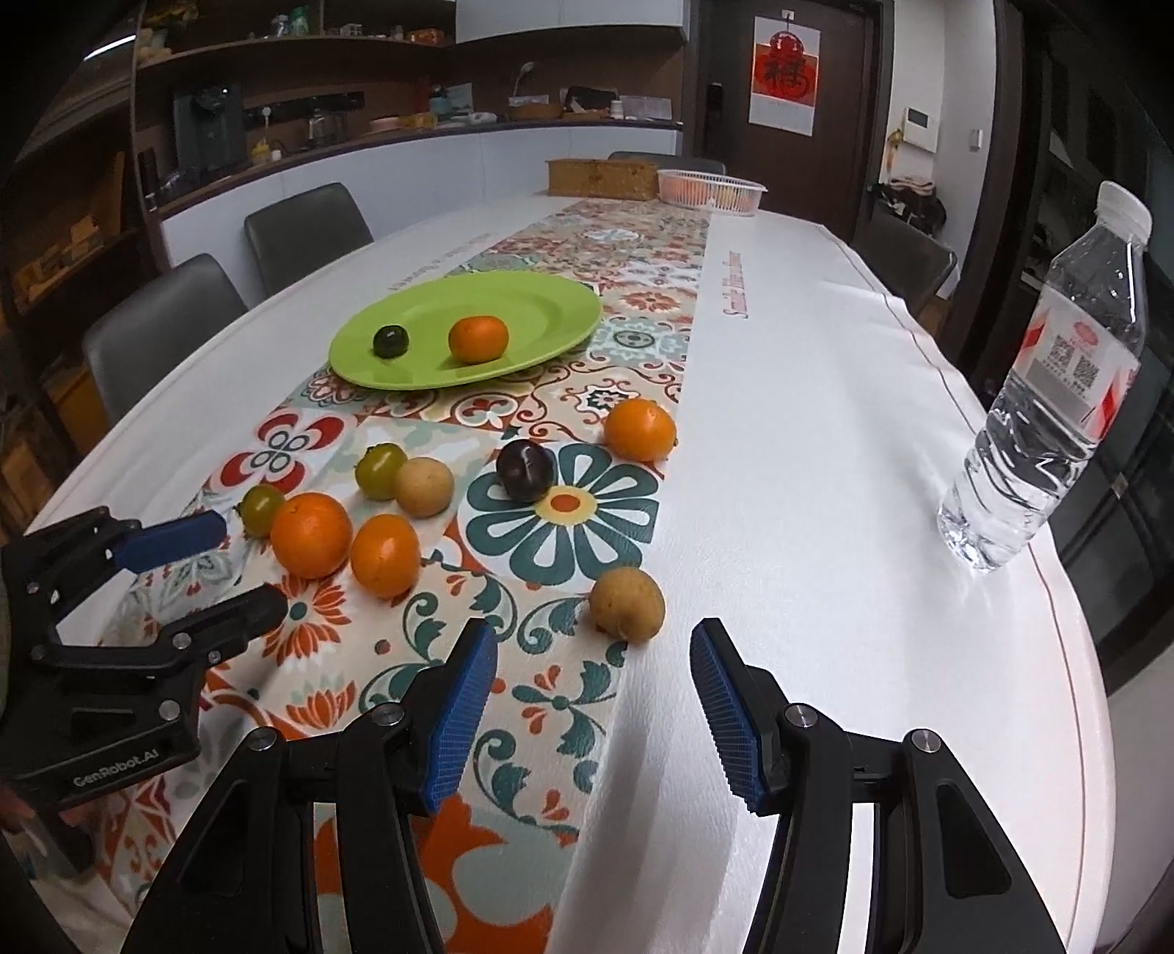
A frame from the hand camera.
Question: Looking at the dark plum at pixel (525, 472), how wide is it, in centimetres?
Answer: 2.8 cm

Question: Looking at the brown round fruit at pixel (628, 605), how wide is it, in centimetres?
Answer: 2.8 cm

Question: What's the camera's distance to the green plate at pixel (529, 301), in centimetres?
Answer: 36.7 cm

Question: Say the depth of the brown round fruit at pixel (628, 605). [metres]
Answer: 0.152 m

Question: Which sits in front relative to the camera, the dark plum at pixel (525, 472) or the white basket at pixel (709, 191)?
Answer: The dark plum

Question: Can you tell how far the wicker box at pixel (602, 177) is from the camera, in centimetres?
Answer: 85.4 cm

